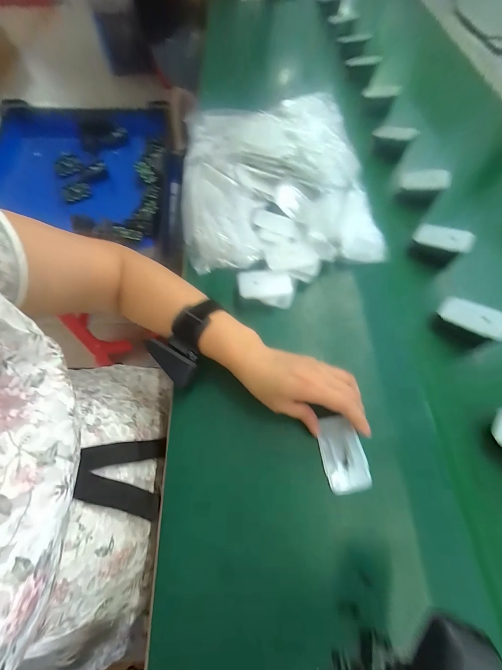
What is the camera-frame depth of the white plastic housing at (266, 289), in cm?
35.3
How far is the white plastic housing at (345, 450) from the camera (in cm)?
27.8
